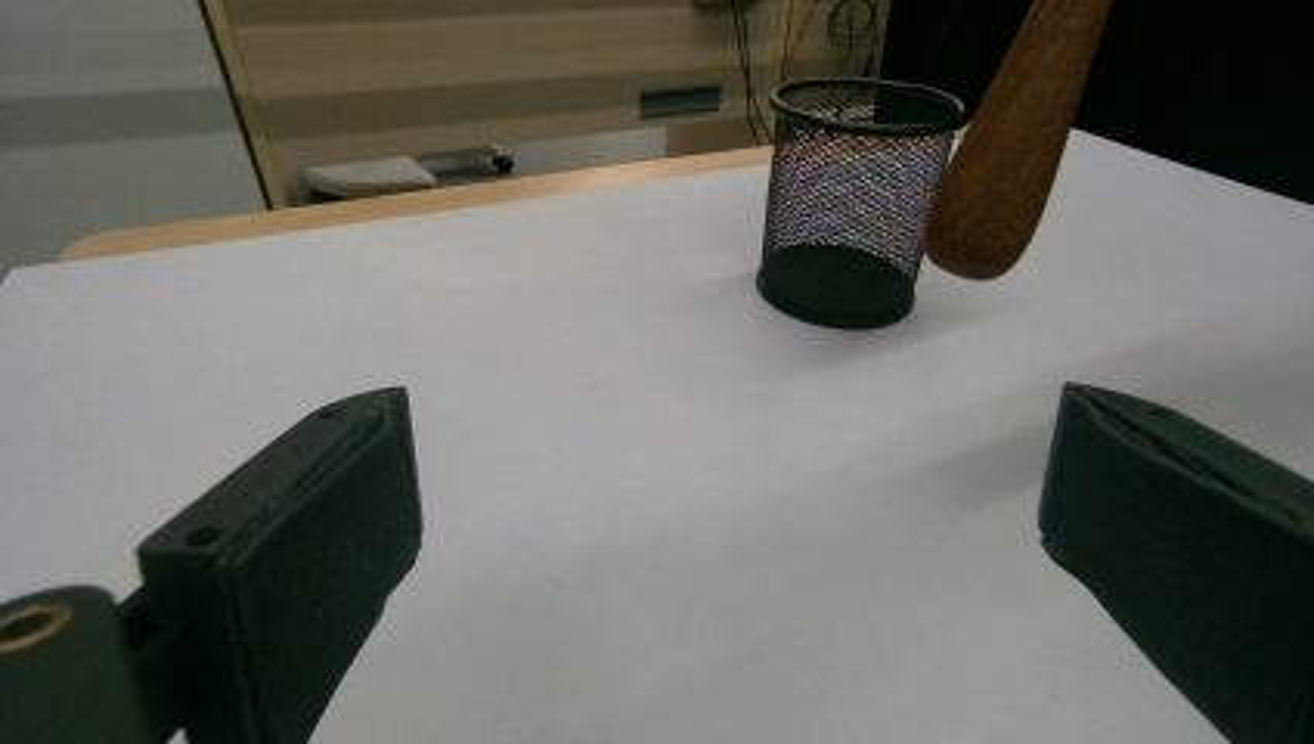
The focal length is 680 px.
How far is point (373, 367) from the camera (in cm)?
29.7
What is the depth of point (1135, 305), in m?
0.358
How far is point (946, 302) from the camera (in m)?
0.355
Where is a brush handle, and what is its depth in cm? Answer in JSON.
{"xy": [987, 209], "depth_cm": 19.6}
